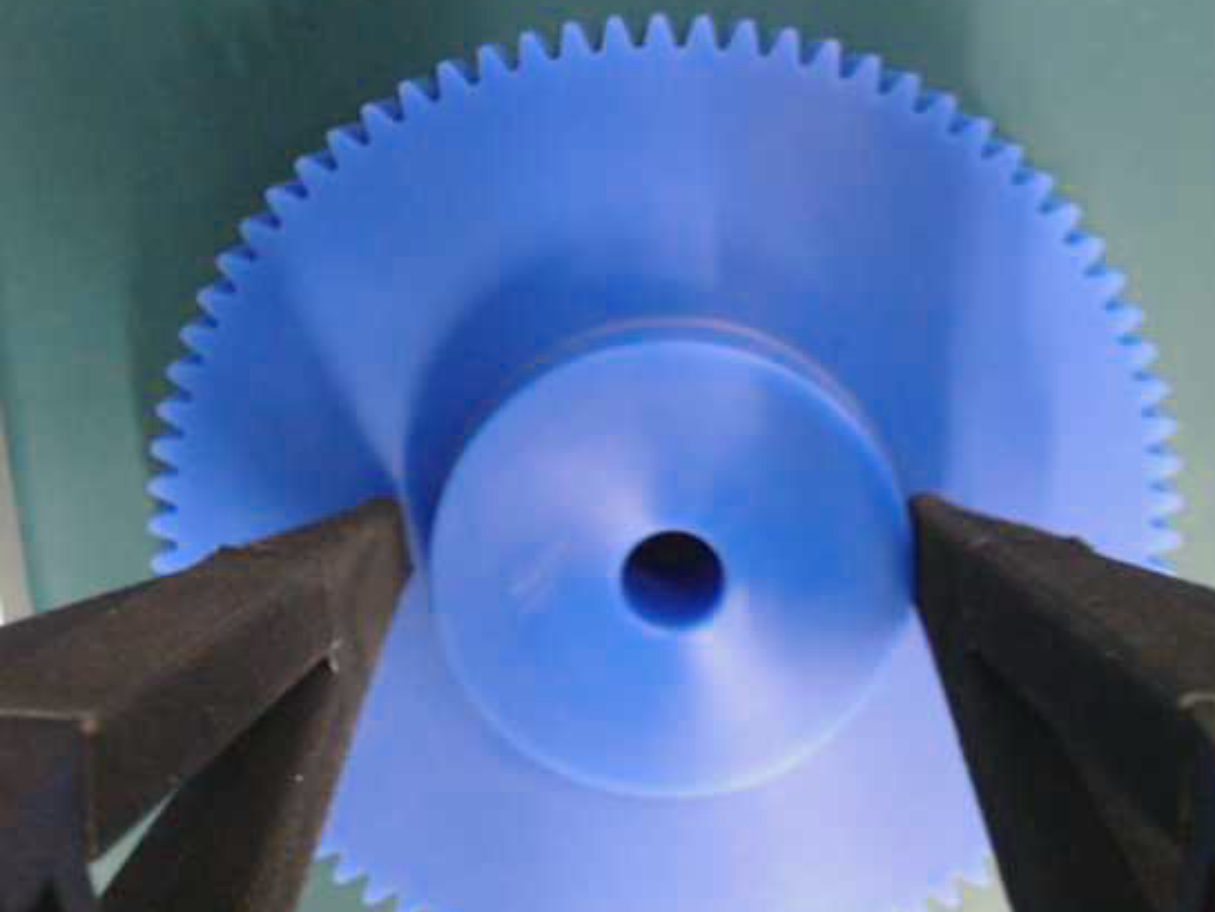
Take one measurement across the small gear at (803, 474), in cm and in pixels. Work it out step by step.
Real size ≈ 12.8 cm
Edge pixels: (151, 487), (1172, 467)
Apparent size = √((1172 − 151)² + (487 − 467)²) = 1021 px
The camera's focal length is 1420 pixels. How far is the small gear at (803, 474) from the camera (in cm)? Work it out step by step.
Distance from the camera = focal length × real size ÷ apparent size = 1420 × 12.8 ÷ 1021 = 17.8 cm
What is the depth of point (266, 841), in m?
0.13
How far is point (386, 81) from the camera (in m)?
0.18
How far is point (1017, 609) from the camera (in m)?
0.13
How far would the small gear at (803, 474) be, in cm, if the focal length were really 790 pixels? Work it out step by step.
Distance from the camera = focal length × real size ÷ apparent size = 790 × 12.8 ÷ 1021 = 9.9 cm
